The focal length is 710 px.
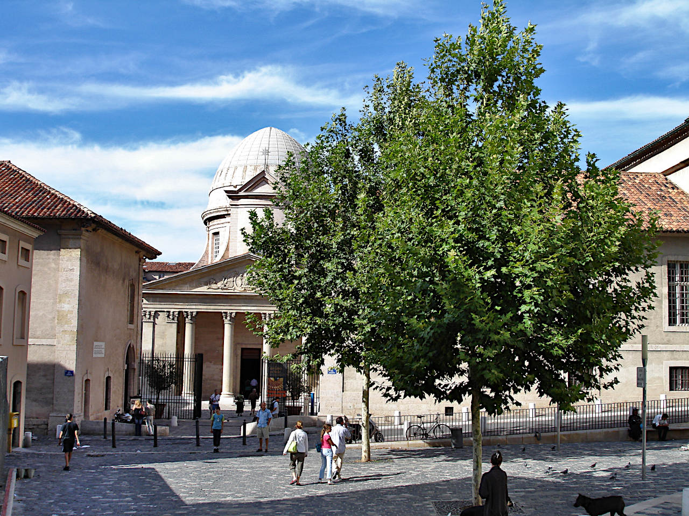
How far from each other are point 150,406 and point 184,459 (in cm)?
1281

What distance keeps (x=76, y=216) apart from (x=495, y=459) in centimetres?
2089

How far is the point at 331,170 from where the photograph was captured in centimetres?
2075

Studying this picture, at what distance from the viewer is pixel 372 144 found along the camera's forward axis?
2066 cm

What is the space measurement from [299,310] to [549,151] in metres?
9.11

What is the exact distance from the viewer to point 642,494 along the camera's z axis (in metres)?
14.4

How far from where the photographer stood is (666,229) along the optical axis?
30062mm

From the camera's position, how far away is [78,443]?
1972cm

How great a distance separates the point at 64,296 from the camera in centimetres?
2694

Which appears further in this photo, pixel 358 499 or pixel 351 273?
pixel 351 273

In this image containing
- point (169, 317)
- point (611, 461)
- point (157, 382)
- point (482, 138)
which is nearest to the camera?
point (482, 138)

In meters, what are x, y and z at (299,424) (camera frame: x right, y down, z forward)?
(-1.03, 3.78, 16.17)

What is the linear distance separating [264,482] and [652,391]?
68.3 ft

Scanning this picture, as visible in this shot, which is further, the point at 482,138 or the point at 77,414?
the point at 77,414

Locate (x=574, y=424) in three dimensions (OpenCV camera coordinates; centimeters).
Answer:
(809, 587, 2503)

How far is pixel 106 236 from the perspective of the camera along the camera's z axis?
30281 millimetres

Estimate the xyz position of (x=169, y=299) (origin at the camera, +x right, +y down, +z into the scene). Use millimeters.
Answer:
(-10794, 2570, 43875)

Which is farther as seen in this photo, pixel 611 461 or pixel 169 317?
pixel 169 317

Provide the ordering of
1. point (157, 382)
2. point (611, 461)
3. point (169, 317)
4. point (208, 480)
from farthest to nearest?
point (169, 317)
point (157, 382)
point (611, 461)
point (208, 480)

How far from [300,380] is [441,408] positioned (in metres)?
6.15

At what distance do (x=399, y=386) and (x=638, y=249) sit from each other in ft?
16.3

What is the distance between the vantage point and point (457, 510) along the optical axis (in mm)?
12812

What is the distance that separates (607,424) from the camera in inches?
999
